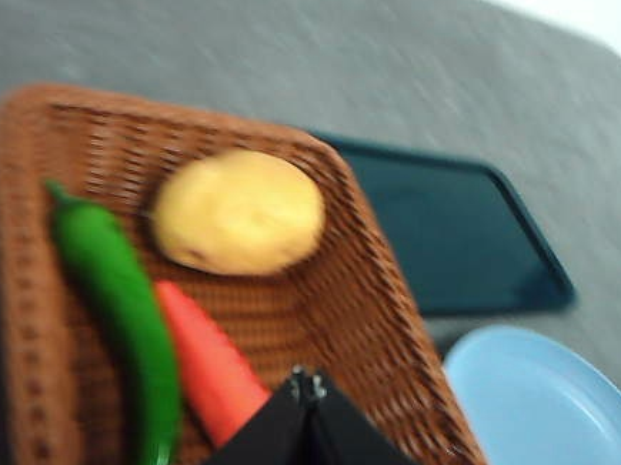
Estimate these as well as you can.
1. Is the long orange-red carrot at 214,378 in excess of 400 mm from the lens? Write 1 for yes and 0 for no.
0
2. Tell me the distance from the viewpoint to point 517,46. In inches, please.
34.6 in
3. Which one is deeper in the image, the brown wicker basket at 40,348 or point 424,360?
Point 424,360
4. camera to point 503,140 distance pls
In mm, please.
674 mm
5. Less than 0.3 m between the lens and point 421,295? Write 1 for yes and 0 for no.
0
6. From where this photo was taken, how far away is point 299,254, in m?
0.342 m
